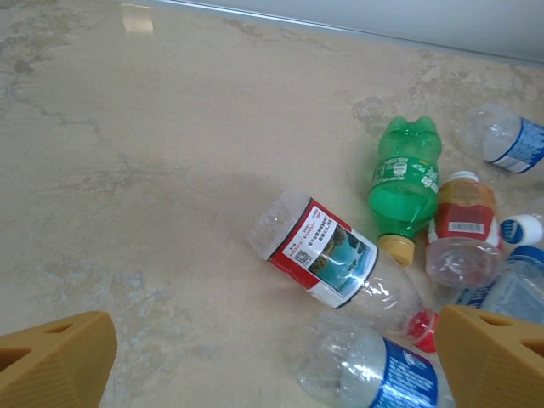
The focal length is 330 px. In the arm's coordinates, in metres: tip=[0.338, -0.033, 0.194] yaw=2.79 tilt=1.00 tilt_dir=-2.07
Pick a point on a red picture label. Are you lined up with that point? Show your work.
Red picture label: pixel (327, 255)
Spot straight below the gripper: (216, 365)
Error right in the image ≈ 0.068 m
Error up in the image ≈ 0.068 m
Image right, in the arm's axes = (cos(yaw), sin(yaw)) = (cos(2.79), sin(2.79)) = (-0.939, 0.344)
Image up, in the arm's axes = (-sin(yaw), cos(yaw)) = (-0.344, -0.939)
Move = error right × image right + error up × image up = 0.068 × (-0.939, 0.344) + 0.068 × (-0.344, -0.939) = (-0.087, -0.040) m
Goal = tip + move = (0.338, -0.033) + (-0.087, -0.040) = (0.251, -0.073) m
Distance to move = √((-0.087)² + (-0.040)²) = 0.096 m
Lined up (within 0.02 m)? 0.096 ≥ 0.02, so no
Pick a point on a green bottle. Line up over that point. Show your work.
Green bottle: pixel (404, 183)
Spot straight below the gripper: (216, 365)
Error right in the image ≈ 0.149 m
Error up in the image ≈ 0.144 m
Image right, in the arm's axes = (cos(yaw), sin(yaw)) = (cos(2.79), sin(2.79)) = (-0.939, 0.344)
Image up, in the arm's axes = (-sin(yaw), cos(yaw)) = (-0.344, -0.939)
Move = error right × image right + error up × image up = 0.149 × (-0.939, 0.344) + 0.144 × (-0.344, -0.939) = (-0.189, -0.084) m
Goal = tip + move = (0.338, -0.033) + (-0.189, -0.084) = (0.149, -0.117) m
Distance to move = √((-0.189)² + (-0.084)²) = 0.207 m
Already lined up (within 0.02 m)? 0.207 ≥ 0.02, so no
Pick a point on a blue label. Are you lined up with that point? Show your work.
Blue label: pixel (408, 378)
Spot straight below the gripper: (216, 365)
Error right in the image ≈ 0.121 m
Error up in the image ≈ -0.010 m
Image right, in the arm's axes = (cos(yaw), sin(yaw)) = (cos(2.79), sin(2.79)) = (-0.939, 0.344)
Image up, in the arm's axes = (-sin(yaw), cos(yaw)) = (-0.344, -0.939)
Move = error right × image right + error up × image up = 0.121 × (-0.939, 0.344) + (-0.010) × (-0.344, -0.939) = (-0.110, 0.051) m
Goal = tip + move = (0.338, -0.033) + (-0.110, 0.051) = (0.228, 0.018) m
Distance to move = √((-0.110)² + 0.051²) = 0.121 m
Lined up (within 0.02 m)? 0.121 ≥ 0.02, so no
